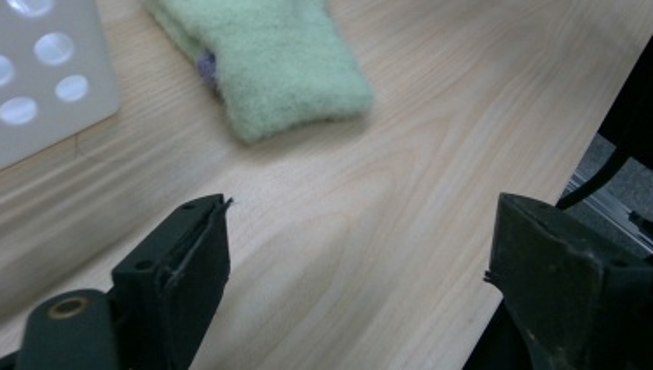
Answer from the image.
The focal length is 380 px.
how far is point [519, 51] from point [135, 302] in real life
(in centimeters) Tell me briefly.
About 24.1 centimetres.
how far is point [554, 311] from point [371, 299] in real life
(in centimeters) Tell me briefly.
About 6.3 centimetres.
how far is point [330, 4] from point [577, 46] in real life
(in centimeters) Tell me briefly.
About 16.8 centimetres.
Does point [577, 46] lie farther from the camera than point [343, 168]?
Yep.
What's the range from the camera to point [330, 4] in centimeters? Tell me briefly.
Estimated at 20.3 centimetres.
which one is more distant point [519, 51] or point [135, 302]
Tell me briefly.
Probably point [519, 51].
